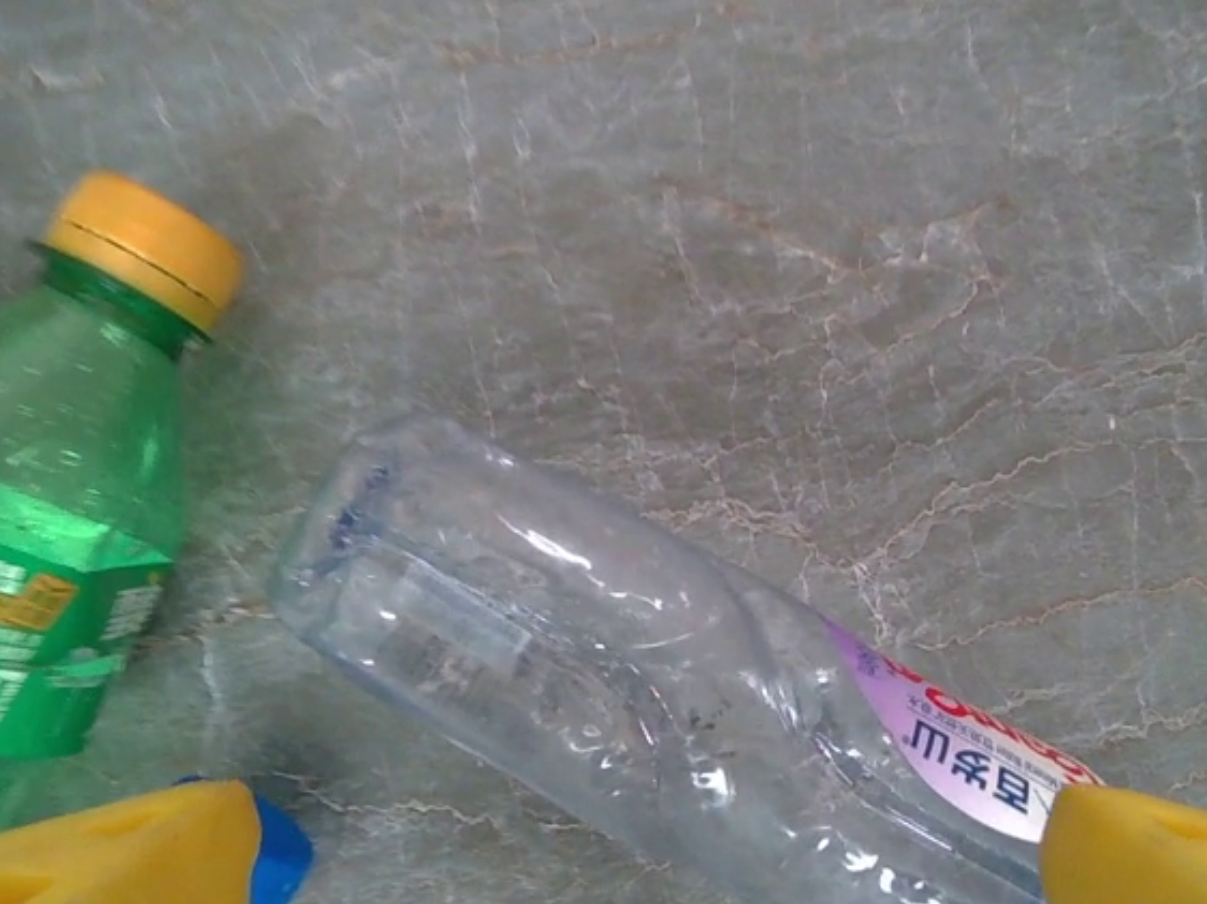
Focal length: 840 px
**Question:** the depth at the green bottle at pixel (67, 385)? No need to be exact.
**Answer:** It's roughly 14 cm from the lens.

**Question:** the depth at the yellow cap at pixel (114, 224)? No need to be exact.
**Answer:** It's roughly 14 cm from the lens.

